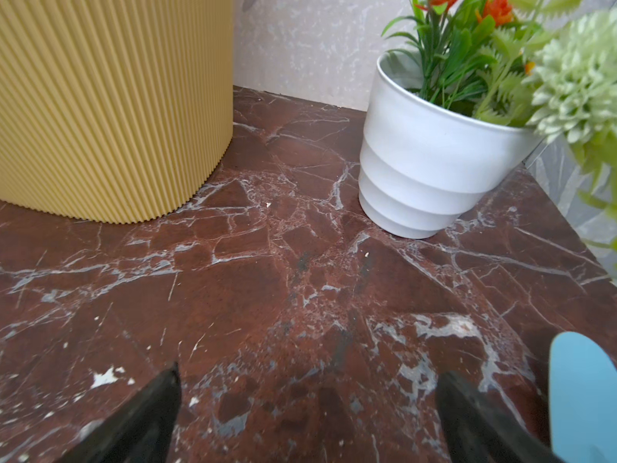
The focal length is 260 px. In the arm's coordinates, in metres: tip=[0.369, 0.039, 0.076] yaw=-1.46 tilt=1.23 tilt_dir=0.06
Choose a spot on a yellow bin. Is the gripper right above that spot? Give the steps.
Yellow bin: pixel (89, 89)
Going straight down, the gripper lands at: (286, 423)
Error right in the image: about -0.117 m
Error up in the image: about 0.120 m
Image right, in the arm's axes = (cos(yaw), sin(yaw)) = (cos(-1.46), sin(-1.46)) = (0.111, -0.994)
Image up, in the arm's axes = (-sin(yaw), cos(yaw)) = (0.994, 0.111)
Move = error right * image right + error up * image up = -0.117 * (0.111, -0.994) + 0.120 * (0.994, 0.111) = (0.106, 0.130) m
Goal = tip + move = (0.369, 0.039) + (0.106, 0.130) = (0.475, 0.169) m
Length of the move = sqrt(0.106^2 + 0.130^2) = 0.168 m
Lined up (within 0.02 m)? 0.168 >= 0.02, so no
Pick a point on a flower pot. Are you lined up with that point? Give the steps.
Flower pot: pixel (436, 156)
Going straight down, the gripper lands at: (286, 423)
Error right in the image: about 0.087 m
Error up in the image: about 0.123 m
Image right, in the arm's axes = (cos(yaw), sin(yaw)) = (cos(-1.46), sin(-1.46)) = (0.111, -0.994)
Image up, in the arm's axes = (-sin(yaw), cos(yaw)) = (0.994, 0.111)
Move = error right * image right + error up * image up = 0.087 * (0.111, -0.994) + 0.123 * (0.994, 0.111) = (0.132, -0.073) m
Goal = tip + move = (0.369, 0.039) + (0.132, -0.073) = (0.501, -0.034) m
Length of the move = sqrt(0.132^2 + (-0.073)^2) = 0.151 m
Lined up (within 0.02 m)? 0.151 >= 0.02, so no
